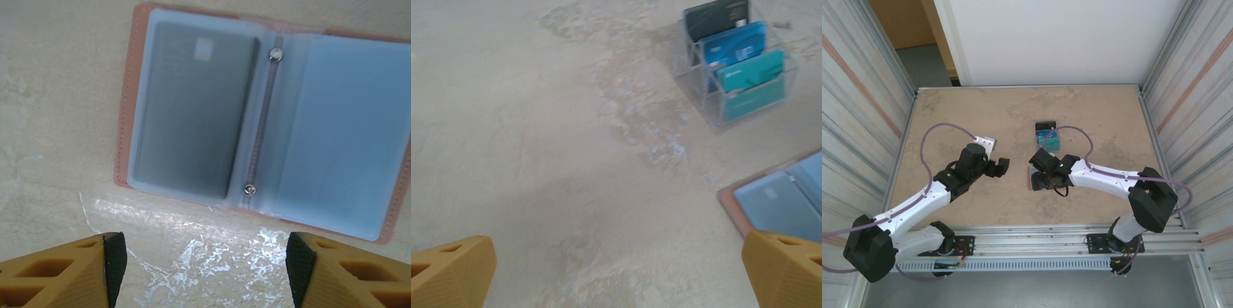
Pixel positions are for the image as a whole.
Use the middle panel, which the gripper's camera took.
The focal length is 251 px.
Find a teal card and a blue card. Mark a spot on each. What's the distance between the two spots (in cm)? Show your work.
Teal card: at (751, 69), depth ≈ 27.2 cm
Blue card: at (735, 43), depth ≈ 27.9 cm
Difference in the image plane ≈ 3.4 cm
Depth difference = 27.9 - 27.2 = 0.7 cm
Straight-line distance = √(difference in the image plane² + depth difference²) = √(3.4² + 0.7²) = 3.5 cm
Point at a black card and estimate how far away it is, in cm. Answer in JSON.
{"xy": [716, 18], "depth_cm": 28.1}
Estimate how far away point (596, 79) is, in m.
0.316
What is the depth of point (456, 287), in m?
0.074
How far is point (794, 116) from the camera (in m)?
0.298
